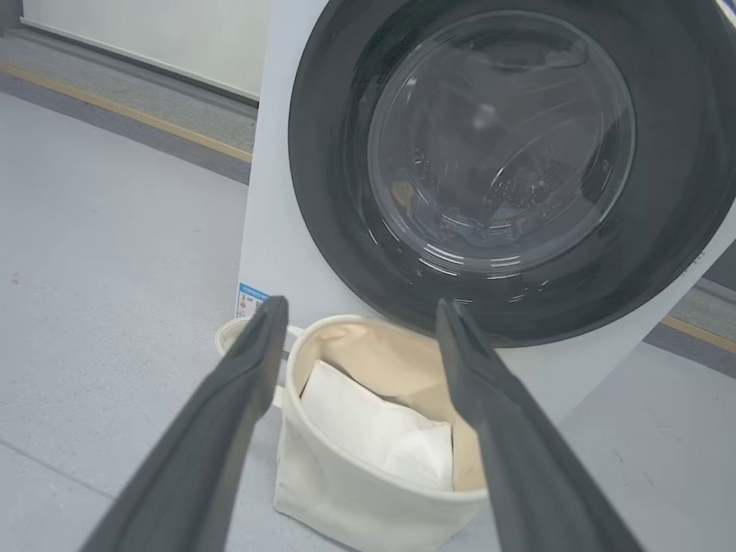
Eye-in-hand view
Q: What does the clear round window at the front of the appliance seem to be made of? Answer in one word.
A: Glass
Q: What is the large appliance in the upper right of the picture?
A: It is a front-loading washing machine.
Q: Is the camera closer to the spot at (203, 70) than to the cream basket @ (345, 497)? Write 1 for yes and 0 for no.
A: 0
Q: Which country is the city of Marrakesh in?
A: Marrakesh is in Morocco.
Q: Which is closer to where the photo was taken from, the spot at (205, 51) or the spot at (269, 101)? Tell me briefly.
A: The spot at (269, 101), I think.
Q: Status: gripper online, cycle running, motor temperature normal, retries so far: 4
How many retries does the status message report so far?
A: 4 retries
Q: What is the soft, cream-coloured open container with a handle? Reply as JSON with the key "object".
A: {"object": "basket"}
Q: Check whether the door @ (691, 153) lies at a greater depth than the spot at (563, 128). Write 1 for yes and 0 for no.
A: 0
